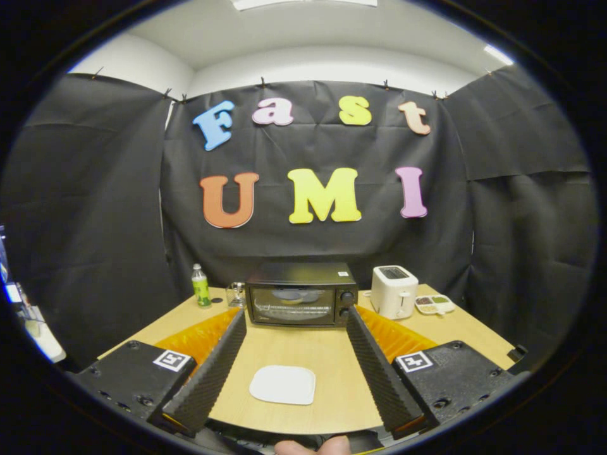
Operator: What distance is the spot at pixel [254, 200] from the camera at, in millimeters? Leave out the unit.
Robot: 986
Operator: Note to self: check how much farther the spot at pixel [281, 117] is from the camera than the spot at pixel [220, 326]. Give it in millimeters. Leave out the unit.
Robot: 896
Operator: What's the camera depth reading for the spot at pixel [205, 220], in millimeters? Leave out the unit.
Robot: 975
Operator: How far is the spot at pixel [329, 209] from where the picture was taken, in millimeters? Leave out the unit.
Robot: 974
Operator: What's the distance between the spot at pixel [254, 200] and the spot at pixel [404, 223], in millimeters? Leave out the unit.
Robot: 753
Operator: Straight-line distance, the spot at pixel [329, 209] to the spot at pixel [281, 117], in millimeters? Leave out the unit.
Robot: 664
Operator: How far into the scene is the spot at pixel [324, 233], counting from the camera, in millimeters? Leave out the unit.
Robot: 963
